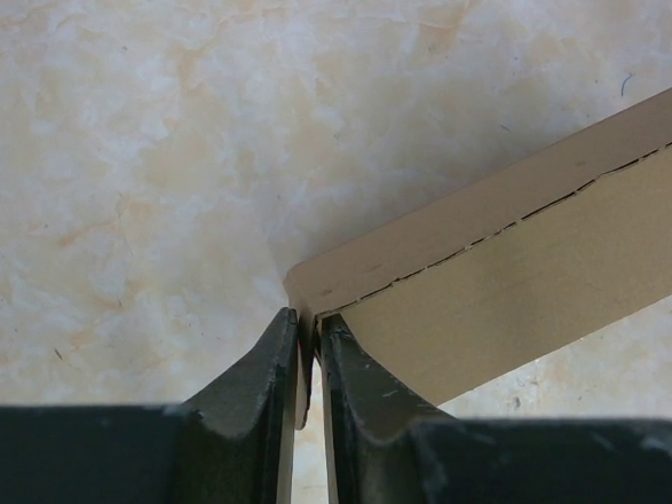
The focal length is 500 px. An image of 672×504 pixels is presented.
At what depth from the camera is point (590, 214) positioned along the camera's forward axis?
18.8 centimetres

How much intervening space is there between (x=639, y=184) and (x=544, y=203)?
0.04 meters

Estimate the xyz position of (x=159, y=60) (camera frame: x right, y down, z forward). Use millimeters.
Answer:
(-132, -143, 363)

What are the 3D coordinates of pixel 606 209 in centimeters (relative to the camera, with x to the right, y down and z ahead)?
(10.0, -1.6, 18.9)

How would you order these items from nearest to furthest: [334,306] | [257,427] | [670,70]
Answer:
[257,427]
[334,306]
[670,70]

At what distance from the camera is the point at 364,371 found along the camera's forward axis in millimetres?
97

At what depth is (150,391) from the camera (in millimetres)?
345

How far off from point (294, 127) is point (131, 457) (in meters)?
0.35

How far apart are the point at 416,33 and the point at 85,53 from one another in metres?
0.25

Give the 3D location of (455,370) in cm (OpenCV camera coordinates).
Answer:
(4.4, 4.5, 18.8)

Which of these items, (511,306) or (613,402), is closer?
(511,306)

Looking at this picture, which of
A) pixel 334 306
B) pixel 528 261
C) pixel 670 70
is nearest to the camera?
pixel 334 306

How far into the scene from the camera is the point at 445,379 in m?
0.19

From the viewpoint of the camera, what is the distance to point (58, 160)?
350mm

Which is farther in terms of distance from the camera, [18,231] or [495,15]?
[495,15]

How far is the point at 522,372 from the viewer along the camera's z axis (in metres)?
0.37

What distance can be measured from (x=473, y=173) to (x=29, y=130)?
331 mm

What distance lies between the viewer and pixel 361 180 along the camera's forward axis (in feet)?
1.22

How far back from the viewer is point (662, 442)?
0.03 m

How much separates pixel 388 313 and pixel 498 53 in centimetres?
29.6

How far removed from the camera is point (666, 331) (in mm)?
386

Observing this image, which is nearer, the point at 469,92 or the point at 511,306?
the point at 511,306

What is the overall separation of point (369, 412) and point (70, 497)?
52mm
